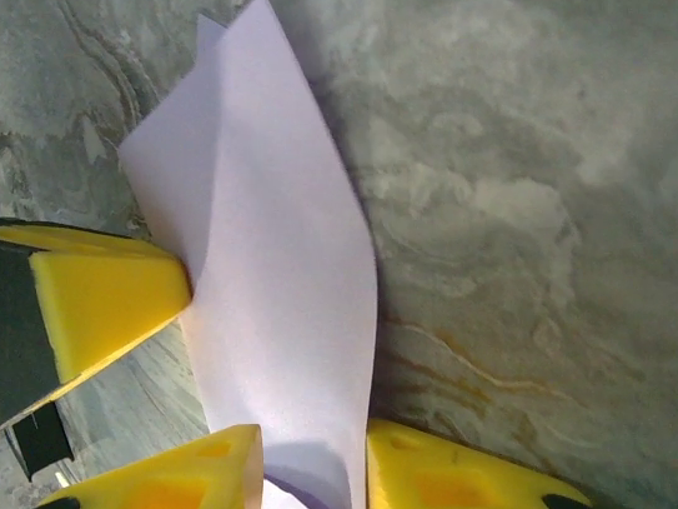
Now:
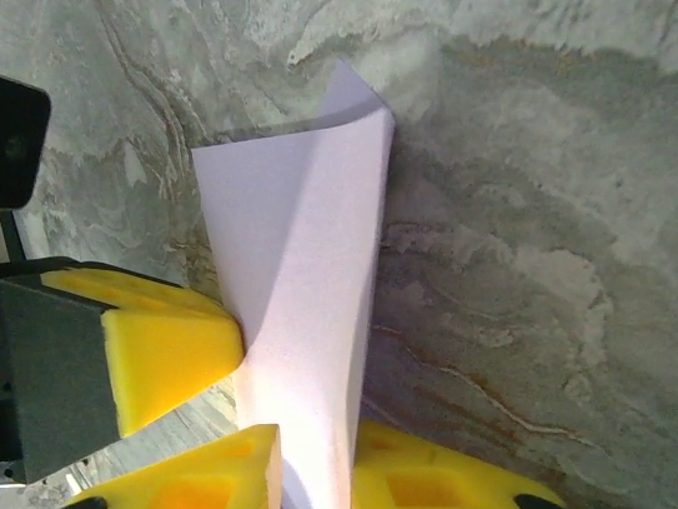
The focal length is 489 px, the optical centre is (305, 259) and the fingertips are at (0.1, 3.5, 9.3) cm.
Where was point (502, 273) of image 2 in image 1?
[462, 212]
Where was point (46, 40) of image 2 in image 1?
[1, 15]
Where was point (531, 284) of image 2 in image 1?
[492, 221]
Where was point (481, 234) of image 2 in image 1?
[438, 171]
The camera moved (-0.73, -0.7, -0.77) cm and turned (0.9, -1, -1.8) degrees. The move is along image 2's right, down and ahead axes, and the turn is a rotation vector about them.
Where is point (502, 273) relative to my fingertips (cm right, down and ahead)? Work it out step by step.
Same point in image 1: (462, 212)
Lens distortion: small
With the camera's turn undone = (462, 212) rotated by (-0.9, 1, 1.8) degrees = (473, 225)
Disparity in y = 225 − 273 = -48 px
Pixels from centre = 225 − 259 = -34 px
Depth = (focal length × move down − pixels from centre × move ahead) ÷ disparity = (489 × (-0.7) − (-34) × (-0.77)) ÷ (-48) = (-342.3 − 26.18) ÷ (-48) = -368.48 ÷ (-48) = 7.7 cm
Right of the camera = (x − centre x) × depth ÷ focal length = (502 − 305) × 7.7 ÷ 489 = 3.1 cm
Down from the camera = (y − centre y) × depth ÷ focal length = (273 − 259) × 7.7 ÷ 489 = 0.2 cm
From the fingertips = (right, down, depth) − fingertips = (3.1, 0.2, 7.7) − (0.1, 3.5, 9.3) = (3.0, -3.3, -1.6) cm
Would closing now pinch that exact spot? no
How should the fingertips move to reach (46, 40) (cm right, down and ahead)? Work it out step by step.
Same point in image 1: (1, 15)
Lens distortion: small
With the camera's turn undone = (1, 15) rotated by (-0.9, 1, 1.8) degrees = (23, 18)
Disparity in x = 23 − 46 = -23 px
Pixels from centre = 23 − 305 = -282 px
Depth = (focal length × move right − pixels from centre × move ahead) ÷ disparity = (489 × (-0.73) − (-282) × (-0.77)) ÷ (-23) = (-356.97 − 217.14) ÷ (-23) = -574.11 ÷ (-23) = 25.0 cm
Right of the camera ≈ -13.4 cm
Down from the camera ≈ -11.3 cm
From the fingertips = (right, down, depth) − fingertips = (-13.4, -11.3, 25.0) − (0.1, 3.5, 9.3) = (-13.5, -14.8, 15.7) cm
Would closing now pinch that exact spot? no
